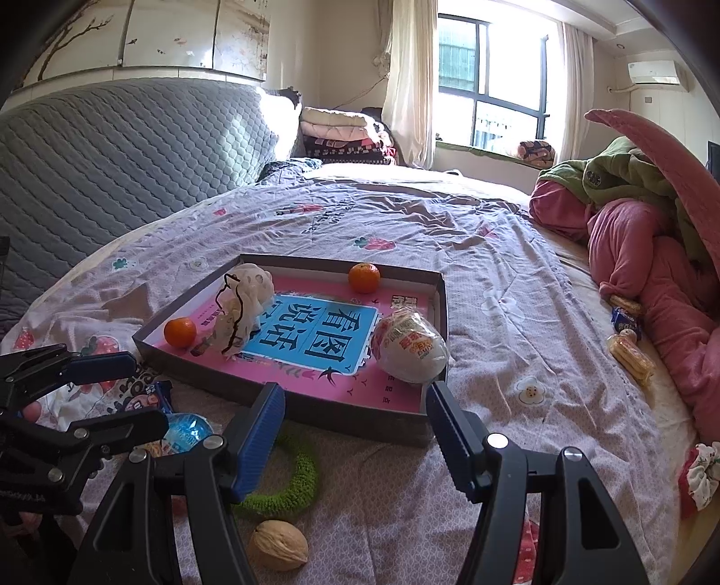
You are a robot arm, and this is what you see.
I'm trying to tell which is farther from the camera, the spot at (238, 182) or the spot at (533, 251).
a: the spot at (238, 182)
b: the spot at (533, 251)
a
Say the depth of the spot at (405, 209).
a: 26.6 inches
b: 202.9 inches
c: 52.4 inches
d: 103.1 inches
a
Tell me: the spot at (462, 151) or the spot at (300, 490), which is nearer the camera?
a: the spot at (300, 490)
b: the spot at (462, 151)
a
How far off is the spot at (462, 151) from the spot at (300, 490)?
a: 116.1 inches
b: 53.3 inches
a
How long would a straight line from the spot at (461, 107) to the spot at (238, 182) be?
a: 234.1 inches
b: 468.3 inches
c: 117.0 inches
c
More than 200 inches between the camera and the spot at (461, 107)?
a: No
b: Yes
a
